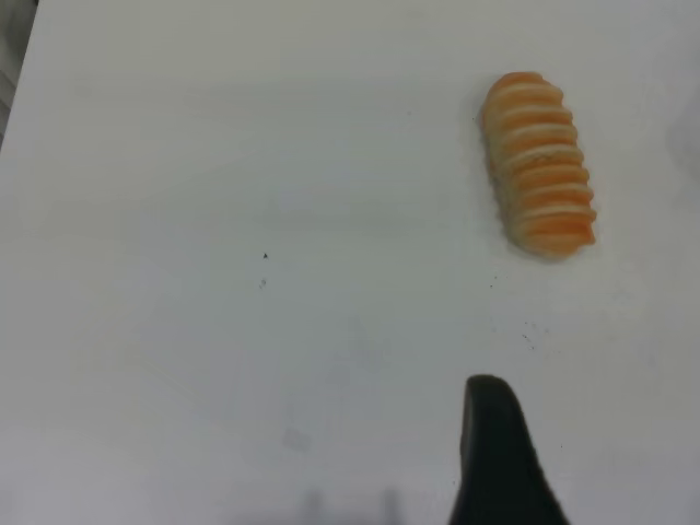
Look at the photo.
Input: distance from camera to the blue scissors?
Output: This photo doesn't show any blue scissors.
Input: how far is it point (x=174, y=345) to the white worktop located at (x=219, y=219)
Output: That's roughly 9.8 centimeters.
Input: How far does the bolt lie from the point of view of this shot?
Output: This photo doesn't show any bolt.
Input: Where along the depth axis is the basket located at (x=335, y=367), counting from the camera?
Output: This photo doesn't show any basket.
